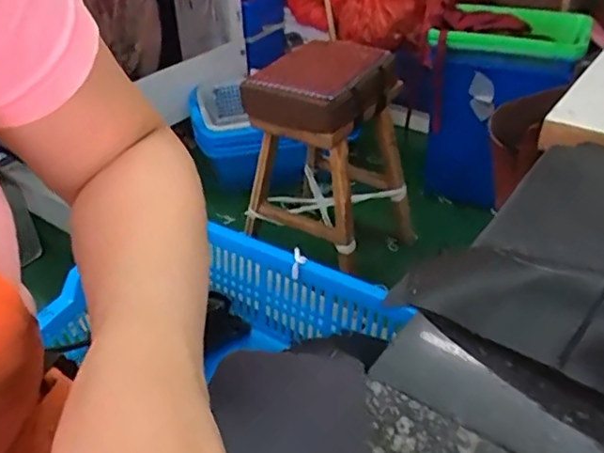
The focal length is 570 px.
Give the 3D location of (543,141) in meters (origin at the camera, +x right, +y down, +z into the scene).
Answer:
(0.267, -0.094, 0.630)

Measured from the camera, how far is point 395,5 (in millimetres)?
2001

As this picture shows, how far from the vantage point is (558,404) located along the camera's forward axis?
28.5cm

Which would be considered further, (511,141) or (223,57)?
(223,57)

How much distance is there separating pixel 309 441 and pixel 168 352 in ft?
0.238

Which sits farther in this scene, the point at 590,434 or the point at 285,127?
the point at 285,127

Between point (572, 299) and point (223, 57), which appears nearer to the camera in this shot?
point (572, 299)

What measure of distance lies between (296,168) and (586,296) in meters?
1.405

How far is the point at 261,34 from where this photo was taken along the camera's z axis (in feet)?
7.123

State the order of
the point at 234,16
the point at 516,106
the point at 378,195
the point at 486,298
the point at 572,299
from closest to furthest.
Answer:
the point at 572,299, the point at 486,298, the point at 516,106, the point at 378,195, the point at 234,16

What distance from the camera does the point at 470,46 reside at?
4.945 feet

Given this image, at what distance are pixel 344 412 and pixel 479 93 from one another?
5.001 feet

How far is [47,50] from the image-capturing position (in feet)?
0.833

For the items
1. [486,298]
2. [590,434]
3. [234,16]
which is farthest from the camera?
[234,16]

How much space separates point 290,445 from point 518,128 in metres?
0.587

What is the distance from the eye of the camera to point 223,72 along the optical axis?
2.091 m

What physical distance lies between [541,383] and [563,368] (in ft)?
0.054

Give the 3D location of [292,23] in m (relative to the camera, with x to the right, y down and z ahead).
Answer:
(-0.036, -0.782, 2.185)

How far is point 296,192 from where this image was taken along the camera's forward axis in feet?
5.681

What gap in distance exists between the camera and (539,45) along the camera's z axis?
4.261 feet

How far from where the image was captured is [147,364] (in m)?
0.185

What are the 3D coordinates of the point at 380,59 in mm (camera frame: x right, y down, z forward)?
(189, -400, 1364)

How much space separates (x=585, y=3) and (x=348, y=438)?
6.471 ft
